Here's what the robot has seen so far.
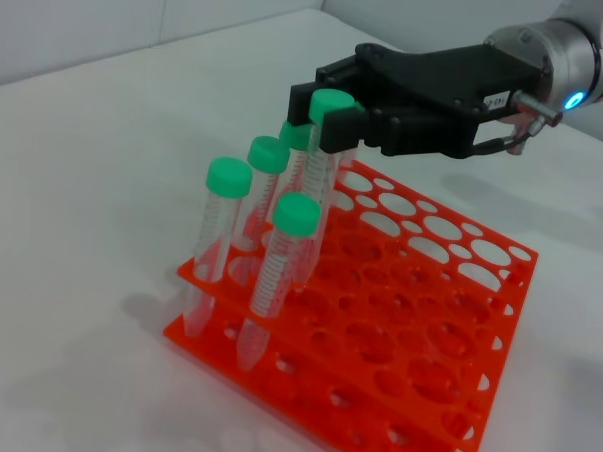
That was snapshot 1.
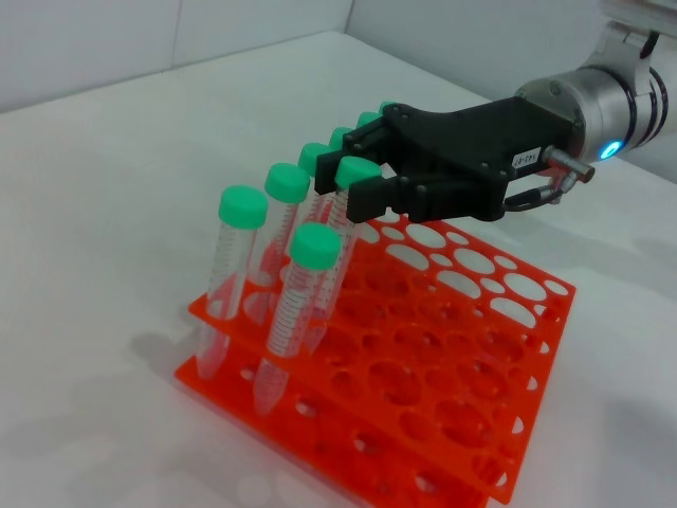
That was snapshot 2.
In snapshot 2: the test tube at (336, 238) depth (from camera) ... 27 centimeters
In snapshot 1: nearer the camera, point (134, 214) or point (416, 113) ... Point (416, 113)
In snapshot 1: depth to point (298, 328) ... 31 centimeters
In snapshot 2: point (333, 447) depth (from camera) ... 32 centimeters
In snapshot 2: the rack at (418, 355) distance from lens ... 34 centimeters
